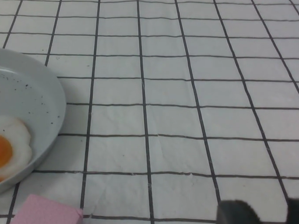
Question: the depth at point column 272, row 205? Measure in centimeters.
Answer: roughly 27.9 cm

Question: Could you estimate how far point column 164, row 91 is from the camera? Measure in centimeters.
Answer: roughly 36.9 cm

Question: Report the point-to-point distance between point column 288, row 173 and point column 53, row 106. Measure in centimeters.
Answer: roughly 19.5 cm

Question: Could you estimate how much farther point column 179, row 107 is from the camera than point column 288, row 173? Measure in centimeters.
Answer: roughly 4.9 cm

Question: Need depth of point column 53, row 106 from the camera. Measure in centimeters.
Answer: roughly 33.7 cm

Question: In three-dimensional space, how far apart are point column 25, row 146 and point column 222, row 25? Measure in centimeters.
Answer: roughly 27.9 cm

